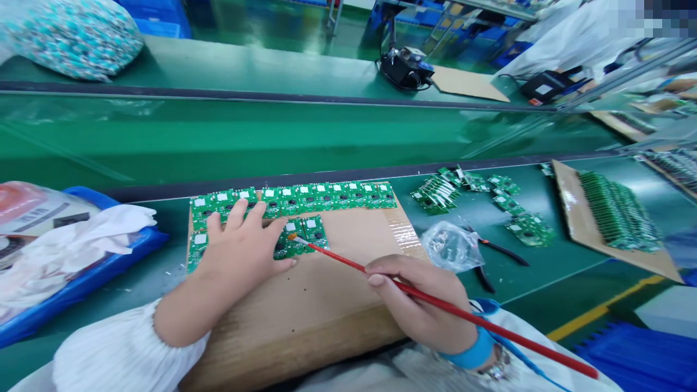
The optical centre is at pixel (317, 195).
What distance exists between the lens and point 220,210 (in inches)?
10.40

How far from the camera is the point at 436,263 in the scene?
292 millimetres

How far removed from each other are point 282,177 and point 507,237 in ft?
1.778

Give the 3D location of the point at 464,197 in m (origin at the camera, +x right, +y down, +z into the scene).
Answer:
(0.362, 0.005, 0.423)

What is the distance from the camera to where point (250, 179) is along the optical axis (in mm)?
331

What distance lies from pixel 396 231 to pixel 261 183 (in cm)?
27.5

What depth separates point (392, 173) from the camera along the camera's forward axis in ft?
1.325

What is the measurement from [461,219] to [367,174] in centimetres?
25.1

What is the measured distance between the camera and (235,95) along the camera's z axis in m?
0.437

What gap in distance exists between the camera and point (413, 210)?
0.380 metres

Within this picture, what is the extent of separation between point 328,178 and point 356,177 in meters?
0.067

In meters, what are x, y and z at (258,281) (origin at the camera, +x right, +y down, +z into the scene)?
(-0.061, 0.117, 0.178)

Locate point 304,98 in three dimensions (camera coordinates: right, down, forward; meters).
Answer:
(-0.038, -0.364, 0.483)

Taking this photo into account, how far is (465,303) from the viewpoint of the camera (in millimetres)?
130

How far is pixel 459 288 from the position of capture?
13.4cm

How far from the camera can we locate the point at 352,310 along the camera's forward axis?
0.761 ft
